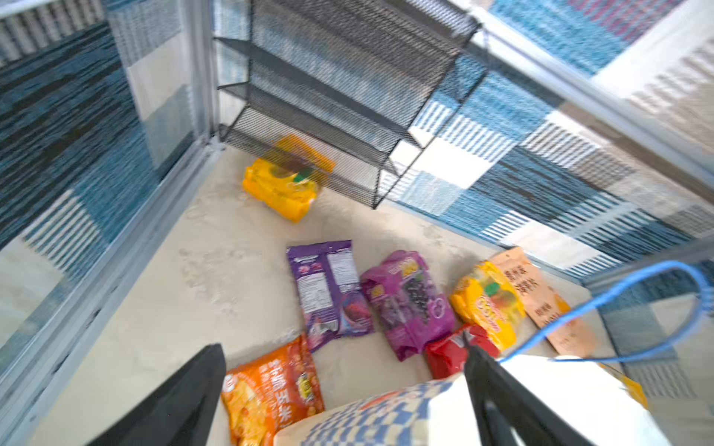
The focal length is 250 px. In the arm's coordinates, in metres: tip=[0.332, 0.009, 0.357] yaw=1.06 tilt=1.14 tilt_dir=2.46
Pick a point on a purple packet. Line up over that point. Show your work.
Purple packet: at (335, 310)
Going straight down, the gripper lands at: (259, 400)
Gap right in the picture ≈ 0.104 m
Gap up in the picture ≈ 0.119 m
Picture right, in the arm's axes = (cos(yaw), sin(yaw)) = (cos(1.06), sin(1.06)) = (0.489, 0.872)
Picture up, in the arm's axes = (-sin(yaw), cos(yaw)) = (-0.872, 0.489)
Move = gap right · picture right + gap up · picture up = 0.104 · (0.489, 0.872) + 0.119 · (-0.872, 0.489) = (-0.053, 0.149) m
Goal = tip + move = (0.332, 0.009) + (-0.053, 0.149) = (0.279, 0.158) m
Length of the move = √((-0.053)² + 0.149²) = 0.158 m
Lined up to begin with (within 0.02 m)? 0.158 ≥ 0.02, so no
